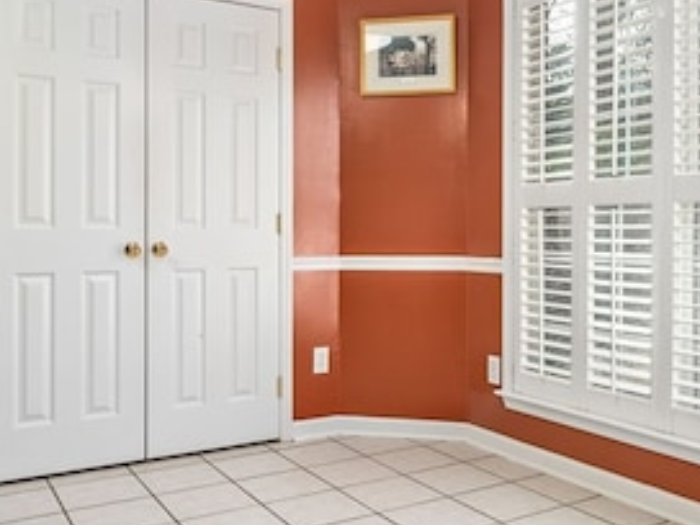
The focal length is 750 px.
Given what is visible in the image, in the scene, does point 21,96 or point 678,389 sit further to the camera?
point 21,96

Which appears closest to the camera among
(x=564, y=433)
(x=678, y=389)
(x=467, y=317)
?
(x=678, y=389)

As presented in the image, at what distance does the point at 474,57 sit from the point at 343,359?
1.69 metres

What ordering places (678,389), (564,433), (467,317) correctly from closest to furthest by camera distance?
(678,389) → (564,433) → (467,317)

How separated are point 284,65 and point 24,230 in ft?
4.73

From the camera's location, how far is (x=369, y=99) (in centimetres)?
393

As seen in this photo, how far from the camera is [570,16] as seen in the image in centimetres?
314

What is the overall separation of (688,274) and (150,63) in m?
2.49

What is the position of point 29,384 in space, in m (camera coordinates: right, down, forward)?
(-1.35, 0.51, 3.34)

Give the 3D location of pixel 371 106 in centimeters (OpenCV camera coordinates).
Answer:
(13, -82, 393)

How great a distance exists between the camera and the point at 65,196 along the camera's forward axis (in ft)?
11.1

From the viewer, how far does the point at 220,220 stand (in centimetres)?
370

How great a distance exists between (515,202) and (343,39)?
4.23 feet

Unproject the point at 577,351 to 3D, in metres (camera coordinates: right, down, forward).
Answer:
(0.96, 0.37, 3.11)

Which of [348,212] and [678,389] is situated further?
[348,212]

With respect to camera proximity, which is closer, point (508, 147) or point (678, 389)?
point (678, 389)

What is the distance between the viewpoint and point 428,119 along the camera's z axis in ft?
12.7

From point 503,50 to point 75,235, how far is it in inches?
83.3

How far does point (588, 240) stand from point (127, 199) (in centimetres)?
204

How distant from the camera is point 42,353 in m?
3.36

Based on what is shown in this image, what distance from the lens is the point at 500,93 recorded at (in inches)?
140

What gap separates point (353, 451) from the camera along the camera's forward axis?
3680mm

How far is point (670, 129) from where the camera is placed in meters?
2.65
